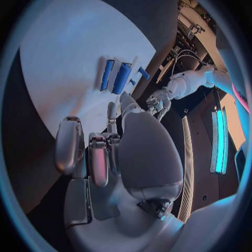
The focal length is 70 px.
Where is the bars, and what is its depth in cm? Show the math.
Location: (122, 78)
Edges: (115, 93), (128, 63)
Span in pixels = √((128 - 115)² + (93 - 63)²) = 33 px
True span ≈ 6.5 cm
Distance = focal length · true span / span in pixels = 70 · 6.5 / 33 = 13.8 cm
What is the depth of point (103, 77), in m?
0.125
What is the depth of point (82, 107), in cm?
14.0
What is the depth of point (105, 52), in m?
0.094
